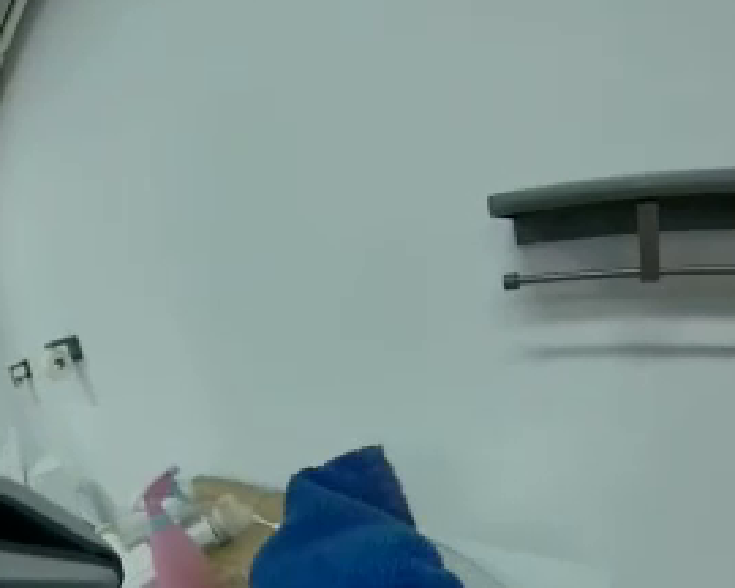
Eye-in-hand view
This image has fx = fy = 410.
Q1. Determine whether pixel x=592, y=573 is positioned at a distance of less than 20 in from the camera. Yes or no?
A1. Yes

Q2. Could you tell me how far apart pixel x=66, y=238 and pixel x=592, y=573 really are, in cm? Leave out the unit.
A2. 171.0

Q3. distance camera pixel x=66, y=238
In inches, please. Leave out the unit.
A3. 52.4

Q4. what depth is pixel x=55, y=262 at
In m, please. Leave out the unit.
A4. 1.435

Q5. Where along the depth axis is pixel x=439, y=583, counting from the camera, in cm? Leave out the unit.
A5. 6.9

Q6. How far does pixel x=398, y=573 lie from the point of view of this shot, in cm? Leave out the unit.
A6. 6.7

